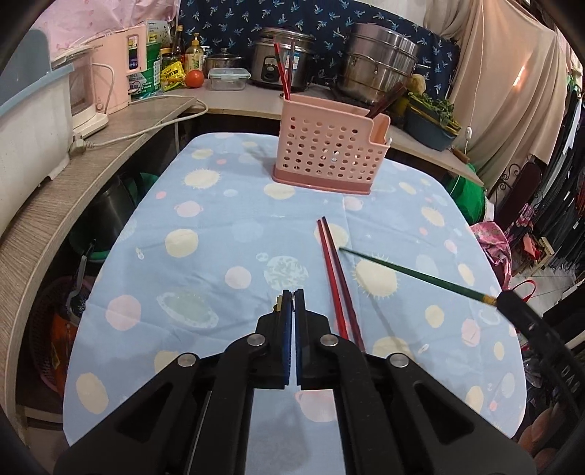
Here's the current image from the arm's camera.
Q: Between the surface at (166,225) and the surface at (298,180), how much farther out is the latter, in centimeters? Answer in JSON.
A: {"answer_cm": 10.5}
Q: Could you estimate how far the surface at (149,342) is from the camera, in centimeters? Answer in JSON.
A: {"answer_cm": 17.2}
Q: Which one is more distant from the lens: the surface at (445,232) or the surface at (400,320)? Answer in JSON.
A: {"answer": "surface at (445,232)"}
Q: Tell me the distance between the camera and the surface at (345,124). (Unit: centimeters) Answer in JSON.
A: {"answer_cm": 29.5}
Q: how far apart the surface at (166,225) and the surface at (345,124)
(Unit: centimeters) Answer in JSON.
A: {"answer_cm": 29.3}
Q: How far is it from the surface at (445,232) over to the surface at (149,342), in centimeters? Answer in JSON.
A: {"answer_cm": 50.1}
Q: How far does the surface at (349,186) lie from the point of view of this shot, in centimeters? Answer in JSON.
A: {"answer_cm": 38.7}
